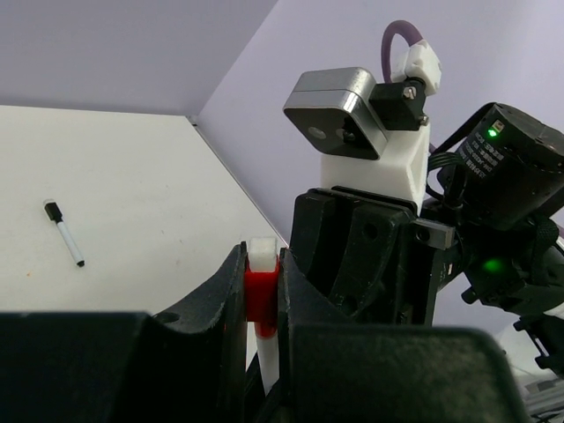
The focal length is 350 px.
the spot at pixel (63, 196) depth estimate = 0.519 m
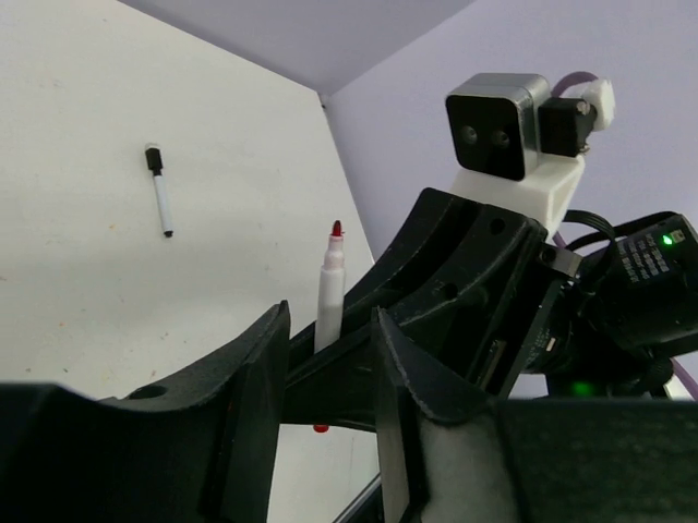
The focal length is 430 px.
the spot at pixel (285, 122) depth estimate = 0.746 m
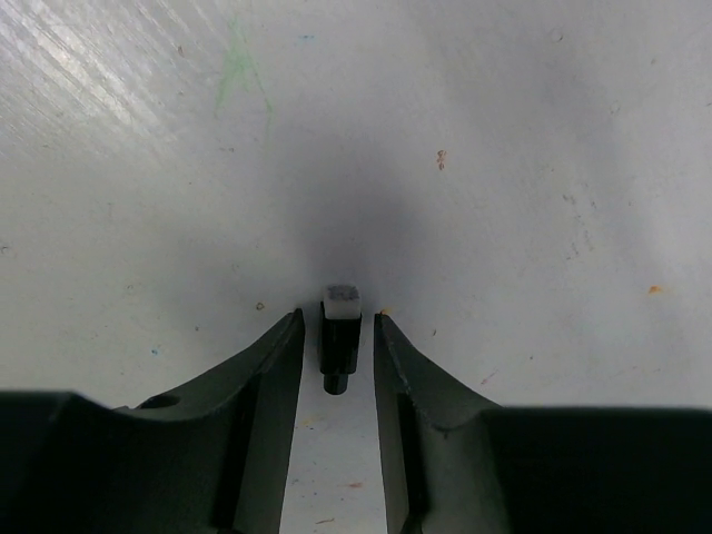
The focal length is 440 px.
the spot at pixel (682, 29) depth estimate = 0.127 m
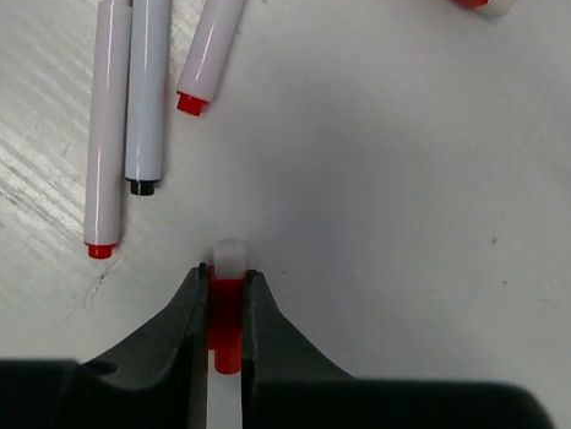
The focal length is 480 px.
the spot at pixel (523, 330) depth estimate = 0.173 m
